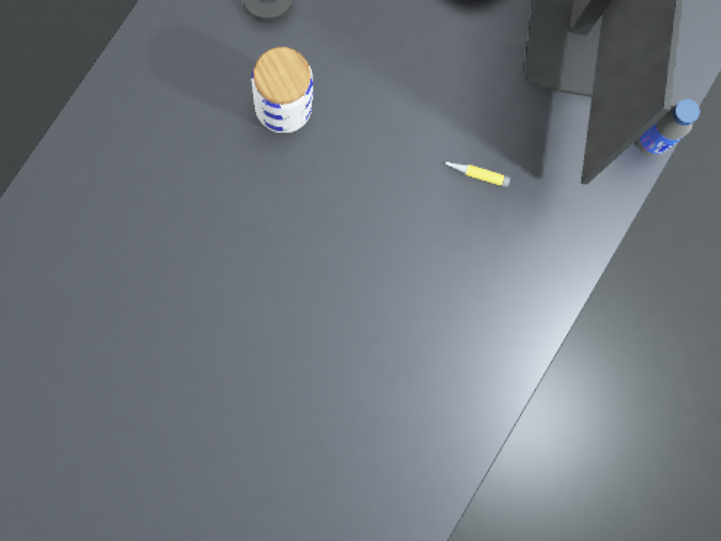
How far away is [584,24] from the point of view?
1.444 m

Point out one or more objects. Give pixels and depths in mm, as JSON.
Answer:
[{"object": "monitor", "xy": [629, 28], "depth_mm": 1250}, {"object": "marker", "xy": [482, 174], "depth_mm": 1437}]

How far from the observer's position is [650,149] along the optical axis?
144.4 centimetres

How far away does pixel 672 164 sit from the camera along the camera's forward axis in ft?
7.060

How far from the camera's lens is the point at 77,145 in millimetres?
1427

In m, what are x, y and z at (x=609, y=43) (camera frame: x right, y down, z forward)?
(0.309, -0.282, 1.342)

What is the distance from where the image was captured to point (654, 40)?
113.4 cm

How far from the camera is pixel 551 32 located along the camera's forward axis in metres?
1.477

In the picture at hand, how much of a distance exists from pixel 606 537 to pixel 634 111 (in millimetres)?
1105

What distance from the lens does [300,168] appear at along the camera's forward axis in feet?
4.719

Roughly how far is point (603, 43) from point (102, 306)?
725 mm

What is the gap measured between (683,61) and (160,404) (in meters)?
0.845

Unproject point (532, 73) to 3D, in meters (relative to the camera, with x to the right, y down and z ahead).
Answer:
(0.233, -0.267, 1.467)

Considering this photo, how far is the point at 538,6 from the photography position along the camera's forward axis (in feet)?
4.863
